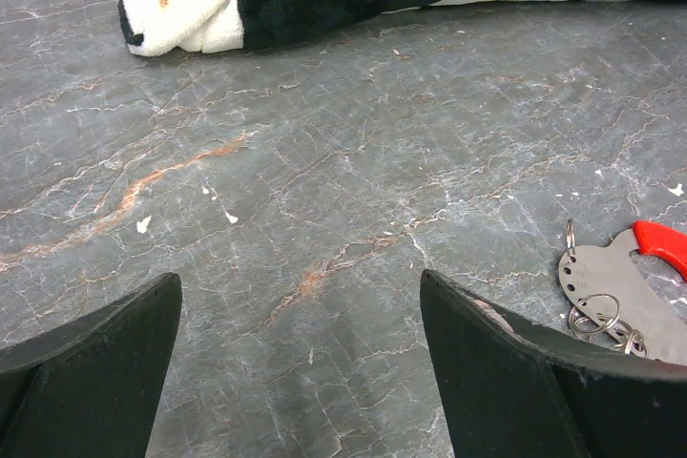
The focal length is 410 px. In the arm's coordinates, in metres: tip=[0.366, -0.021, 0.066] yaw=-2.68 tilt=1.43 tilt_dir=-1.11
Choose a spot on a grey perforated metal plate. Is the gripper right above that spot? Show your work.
Grey perforated metal plate: at (620, 291)
Going straight down, the gripper lands at: (299, 330)
Gap right in the picture ~ 0.168 m
Gap up in the picture ~ 0.020 m
Picture right, in the arm's axes = (cos(yaw), sin(yaw)) = (cos(-2.68), sin(-2.68)) = (-0.895, -0.445)
Picture up, in the arm's axes = (-sin(yaw), cos(yaw)) = (0.445, -0.895)
Move = gap right * picture right + gap up * picture up = 0.168 * (-0.895, -0.445) + 0.020 * (0.445, -0.895) = (-0.141, -0.093) m
Target = tip + move = (0.366, -0.021) + (-0.141, -0.093) = (0.225, -0.114) m
Length of the move = sqrt((-0.141)**2 + (-0.093)**2) = 0.169 m
Lined up (within 0.02 m)? 0.169 >= 0.02, so no
